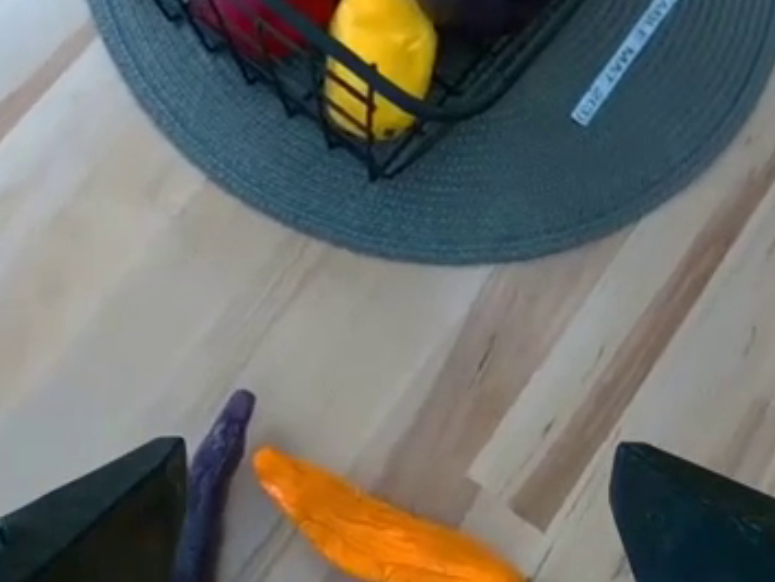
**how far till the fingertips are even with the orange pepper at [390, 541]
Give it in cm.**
14.8

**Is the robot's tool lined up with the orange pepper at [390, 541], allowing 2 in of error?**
Nope.

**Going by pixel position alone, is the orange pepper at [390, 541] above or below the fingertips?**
Below.

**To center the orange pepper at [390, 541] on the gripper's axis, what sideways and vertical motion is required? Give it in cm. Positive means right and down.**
[0.6, 11.5]

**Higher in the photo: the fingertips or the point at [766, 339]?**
The point at [766, 339].

